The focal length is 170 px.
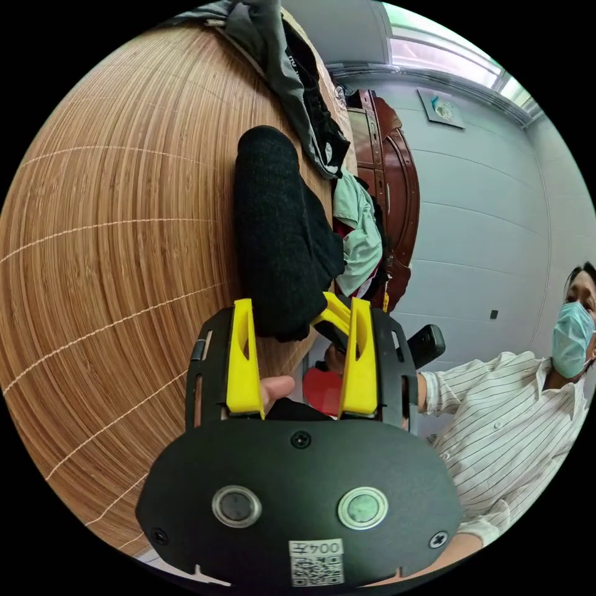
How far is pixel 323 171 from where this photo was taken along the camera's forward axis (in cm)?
53.6

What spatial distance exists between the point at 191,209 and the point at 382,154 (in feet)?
6.29

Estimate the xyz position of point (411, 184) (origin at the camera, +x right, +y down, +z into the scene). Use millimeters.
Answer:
(1114, -1176, 1272)

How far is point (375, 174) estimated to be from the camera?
1.26 meters

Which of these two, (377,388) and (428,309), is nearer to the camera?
(377,388)

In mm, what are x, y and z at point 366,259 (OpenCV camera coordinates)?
(360, -236, 878)

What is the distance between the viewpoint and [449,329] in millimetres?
1643

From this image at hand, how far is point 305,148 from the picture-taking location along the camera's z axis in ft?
1.26

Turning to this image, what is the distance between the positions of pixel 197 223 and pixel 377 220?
122.1 centimetres

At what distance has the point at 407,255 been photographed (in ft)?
5.09

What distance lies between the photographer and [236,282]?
23.0 cm

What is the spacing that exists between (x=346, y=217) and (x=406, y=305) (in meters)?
1.48

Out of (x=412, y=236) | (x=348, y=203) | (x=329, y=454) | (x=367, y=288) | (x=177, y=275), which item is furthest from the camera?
(x=412, y=236)

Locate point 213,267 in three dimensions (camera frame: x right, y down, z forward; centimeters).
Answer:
(-10.0, -4.1, 18.9)

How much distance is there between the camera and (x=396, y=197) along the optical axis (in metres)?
1.36

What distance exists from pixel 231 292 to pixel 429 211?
2.04 metres

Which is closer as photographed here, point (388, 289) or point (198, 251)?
point (198, 251)

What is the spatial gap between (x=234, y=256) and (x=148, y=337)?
147mm

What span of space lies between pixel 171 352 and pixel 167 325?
0.088 feet

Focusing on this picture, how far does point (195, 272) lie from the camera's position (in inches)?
6.46

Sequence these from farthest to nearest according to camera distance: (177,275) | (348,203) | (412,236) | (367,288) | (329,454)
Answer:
(412,236)
(367,288)
(348,203)
(177,275)
(329,454)

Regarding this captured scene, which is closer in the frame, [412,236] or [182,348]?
[182,348]

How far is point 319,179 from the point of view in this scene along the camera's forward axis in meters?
0.57
